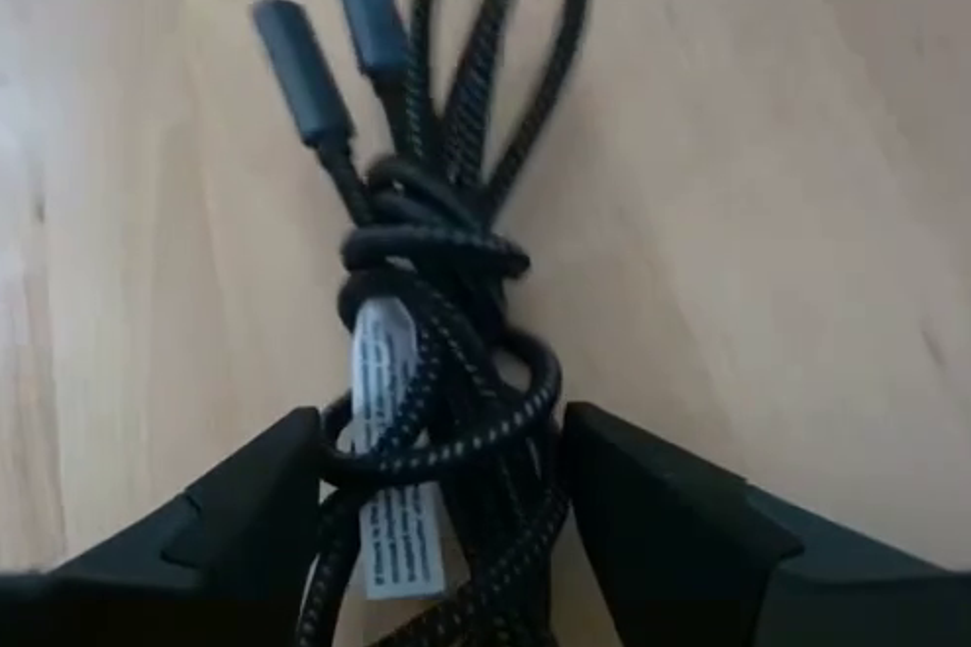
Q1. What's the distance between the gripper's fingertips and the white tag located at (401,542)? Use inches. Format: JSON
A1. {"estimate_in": 0.8}

